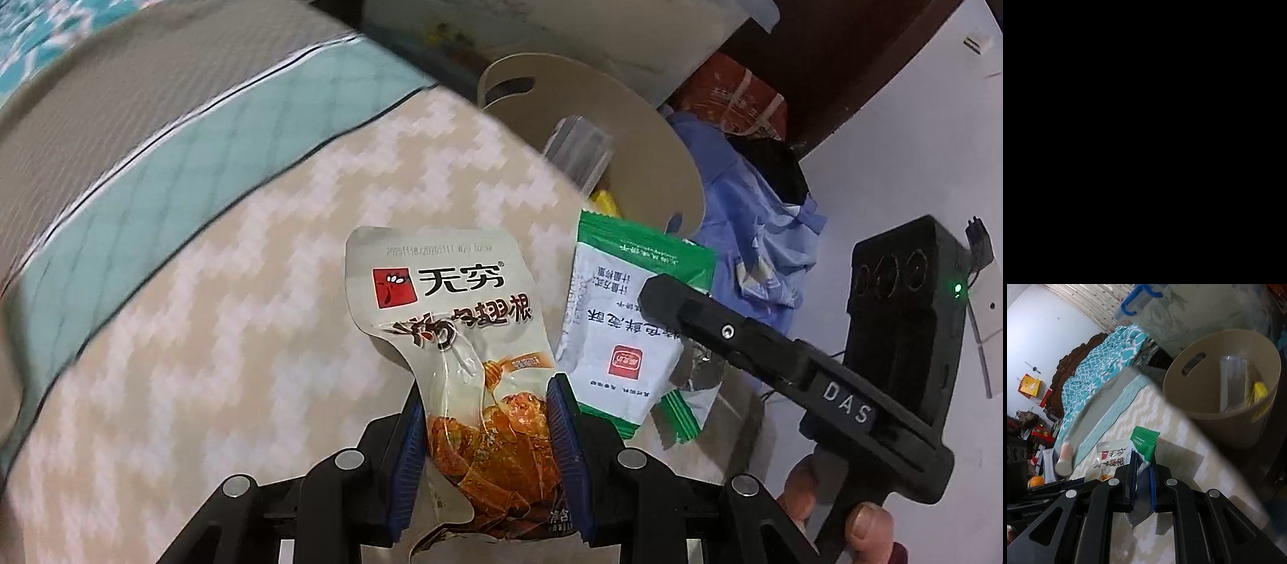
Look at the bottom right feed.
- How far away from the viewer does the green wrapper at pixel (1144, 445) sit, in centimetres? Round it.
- Around 11 cm.
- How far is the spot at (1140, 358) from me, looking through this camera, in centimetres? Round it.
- Close to 52 cm.
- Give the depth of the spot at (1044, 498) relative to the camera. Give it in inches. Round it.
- Maybe 4 in.
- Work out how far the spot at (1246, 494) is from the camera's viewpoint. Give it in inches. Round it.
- Somewhere near 3 in.
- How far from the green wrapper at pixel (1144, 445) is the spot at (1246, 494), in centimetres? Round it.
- Around 9 cm.
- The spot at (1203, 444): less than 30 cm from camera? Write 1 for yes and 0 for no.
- 1
